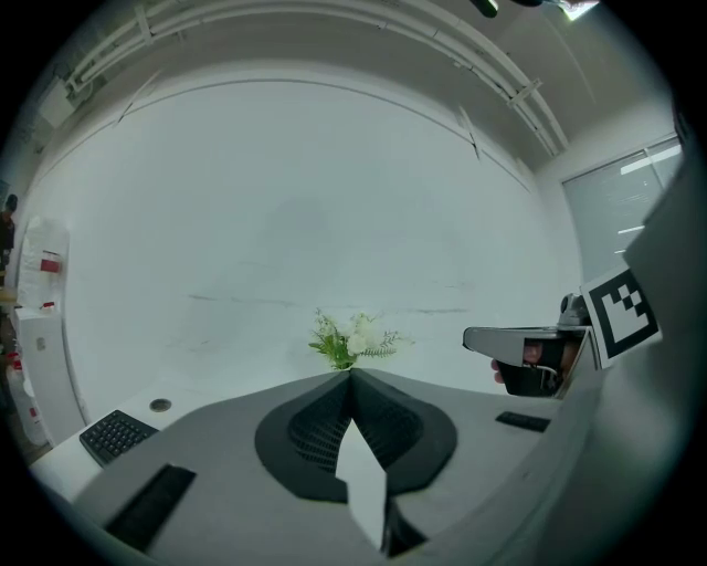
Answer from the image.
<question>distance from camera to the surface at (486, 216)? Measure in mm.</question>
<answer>828 millimetres</answer>
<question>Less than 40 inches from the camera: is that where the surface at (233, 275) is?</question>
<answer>Yes</answer>
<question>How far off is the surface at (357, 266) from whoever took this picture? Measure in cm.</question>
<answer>56.8 centimetres</answer>
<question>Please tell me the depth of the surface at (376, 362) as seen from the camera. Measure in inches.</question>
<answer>21.7 inches</answer>
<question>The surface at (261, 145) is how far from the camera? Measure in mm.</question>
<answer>507 millimetres</answer>
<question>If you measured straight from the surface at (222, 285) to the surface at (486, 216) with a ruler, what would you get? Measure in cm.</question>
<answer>135.1 centimetres</answer>
